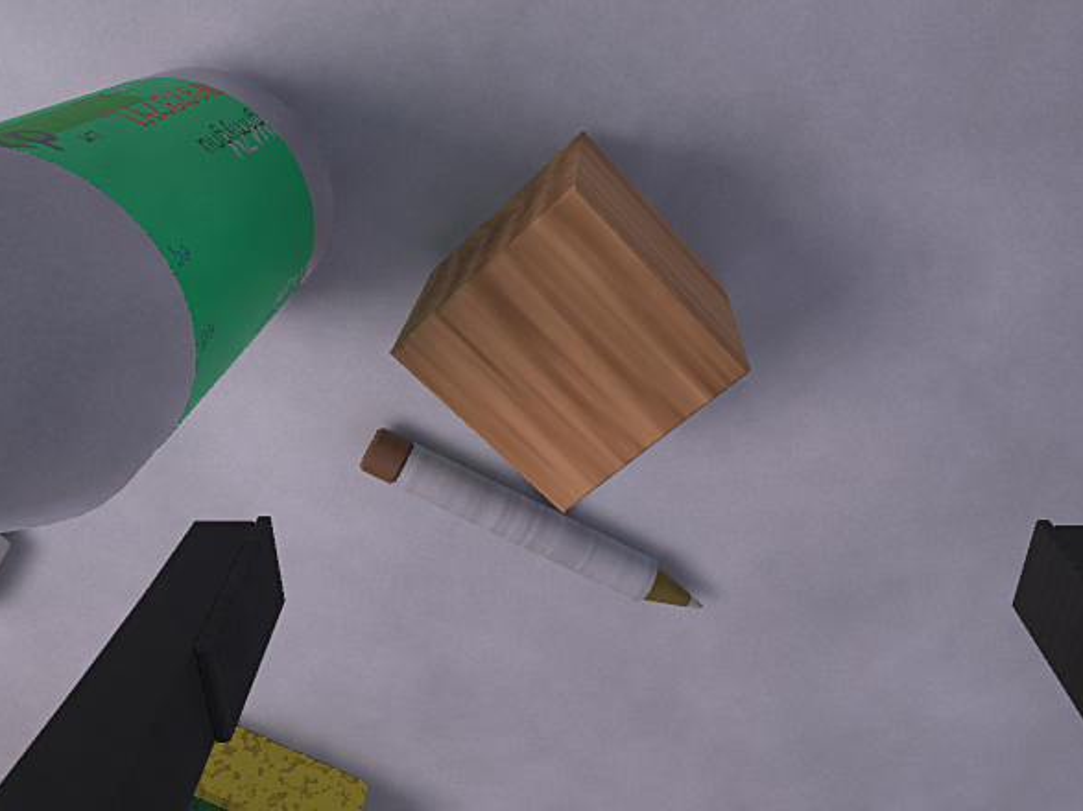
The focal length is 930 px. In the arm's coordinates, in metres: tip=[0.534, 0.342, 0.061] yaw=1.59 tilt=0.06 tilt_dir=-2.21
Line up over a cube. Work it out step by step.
Cube: at (572, 327)
Going straight down, the gripper lands at: (635, 332)
Offset right in the picture ≈ -0.011 m
Offset up in the picture ≈ 0.000 m
Picture right, in the arm's axes = (cos(yaw), sin(yaw)) = (cos(1.59), sin(1.59)) = (-0.019, 1.000)
Picture up, in the arm's axes = (-sin(yaw), cos(yaw)) = (-1.000, -0.019)
Move = offset right × picture right + offset up × picture up = -0.011 × (-0.019, 1.000) + 0.000 × (-1.000, -0.019) = (0.000, -0.011) m
Goal = tip + move = (0.534, 0.342) + (0.000, -0.011) = (0.534, 0.331) m
Distance to move = √(0.000² + (-0.011)²) = 0.011 m
Lined up already (within 0.02 m)? 0.011 < 0.02, so yes
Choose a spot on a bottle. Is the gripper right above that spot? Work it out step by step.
Bottle: at (120, 279)
Going straight down, the gripper lands at: (635, 332)
Offset right in the picture ≈ -0.068 m
Offset up in the picture ≈ 0.023 m
Picture right, in the arm's axes = (cos(yaw), sin(yaw)) = (cos(1.59), sin(1.59)) = (-0.019, 1.000)
Picture up, in the arm's axes = (-sin(yaw), cos(yaw)) = (-1.000, -0.019)
Move = offset right × picture right + offset up × picture up = -0.068 × (-0.019, 1.000) + 0.023 × (-1.000, -0.019) = (-0.022, -0.068) m
Goal = tip + move = (0.534, 0.342) + (-0.022, -0.068) = (0.512, 0.274) m
Distance to move = √((-0.022)² + (-0.068)²) = 0.071 m
Lined up (within 0.02 m)? 0.071 ≥ 0.02, so no
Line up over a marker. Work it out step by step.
Marker: at (521, 520)
Going straight down, the gripper lands at: (635, 332)
Offset right in the picture ≈ -0.024 m
Offset up in the picture ≈ -0.065 m
Picture right, in the arm's axes = (cos(yaw), sin(yaw)) = (cos(1.59), sin(1.59)) = (-0.019, 1.000)
Picture up, in the arm's axes = (-sin(yaw), cos(yaw)) = (-1.000, -0.019)
Move = offset right × picture right + offset up × picture up = -0.024 × (-0.019, 1.000) + (-0.065) × (-1.000, -0.019) = (0.065, -0.023) m
Goal = tip + move = (0.534, 0.342) + (0.065, -0.023) = (0.599, 0.319) m
Distance to move = √(0.065² + (-0.023)²) = 0.069 m
Lined up already (within 0.02 m)? 0.069 ≥ 0.02, so no
